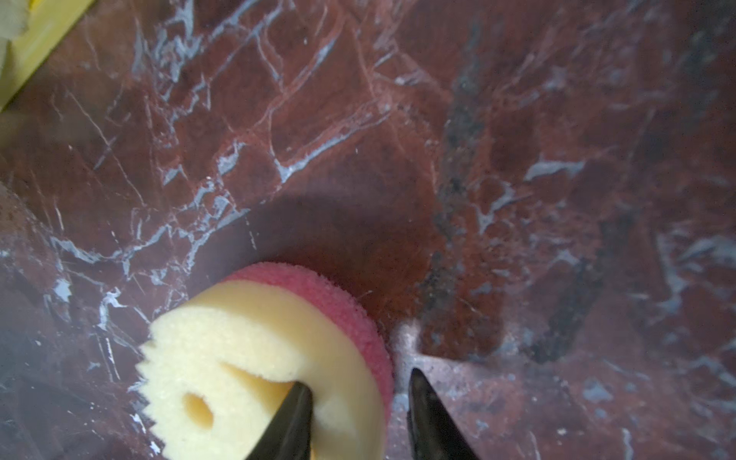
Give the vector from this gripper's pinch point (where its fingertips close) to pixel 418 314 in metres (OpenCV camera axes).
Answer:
(0.025, -0.020, 0.008)

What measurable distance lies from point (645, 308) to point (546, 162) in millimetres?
52

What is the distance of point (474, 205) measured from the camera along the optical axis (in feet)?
0.284

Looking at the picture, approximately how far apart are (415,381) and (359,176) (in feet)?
0.226

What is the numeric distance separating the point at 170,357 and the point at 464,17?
0.143 metres

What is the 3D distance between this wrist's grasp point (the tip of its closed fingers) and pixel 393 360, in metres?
0.023

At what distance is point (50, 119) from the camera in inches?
5.54

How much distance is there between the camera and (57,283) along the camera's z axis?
179mm

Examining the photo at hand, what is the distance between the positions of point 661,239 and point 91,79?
232mm

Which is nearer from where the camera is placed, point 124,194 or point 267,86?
point 267,86

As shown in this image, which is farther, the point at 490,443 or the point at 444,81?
the point at 490,443

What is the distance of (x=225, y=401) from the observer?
9.0 centimetres

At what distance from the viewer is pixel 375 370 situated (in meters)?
0.096

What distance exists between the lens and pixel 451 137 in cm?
8.4

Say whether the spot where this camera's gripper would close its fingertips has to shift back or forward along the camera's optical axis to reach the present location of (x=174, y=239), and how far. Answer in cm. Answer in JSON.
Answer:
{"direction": "forward", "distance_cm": 3.9}

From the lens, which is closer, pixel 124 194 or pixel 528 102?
pixel 528 102

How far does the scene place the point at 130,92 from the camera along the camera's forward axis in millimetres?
120

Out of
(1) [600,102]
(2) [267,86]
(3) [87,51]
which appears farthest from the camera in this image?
(3) [87,51]

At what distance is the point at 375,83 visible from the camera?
8.7 cm

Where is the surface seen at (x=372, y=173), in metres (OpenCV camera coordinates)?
(0.005, -0.020, 0.095)

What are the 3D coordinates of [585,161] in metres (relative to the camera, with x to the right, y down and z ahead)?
(0.066, -0.019, 0.075)

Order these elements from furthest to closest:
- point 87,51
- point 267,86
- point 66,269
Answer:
1. point 66,269
2. point 87,51
3. point 267,86

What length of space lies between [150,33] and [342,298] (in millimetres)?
131

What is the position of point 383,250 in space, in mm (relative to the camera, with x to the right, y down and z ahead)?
(10, 7, 100)

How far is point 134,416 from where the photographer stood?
19.0cm

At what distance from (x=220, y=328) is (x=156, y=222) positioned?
8.7cm

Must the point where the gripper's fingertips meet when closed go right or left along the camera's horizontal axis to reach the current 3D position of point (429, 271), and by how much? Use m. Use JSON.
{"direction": "right", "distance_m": 0.028}
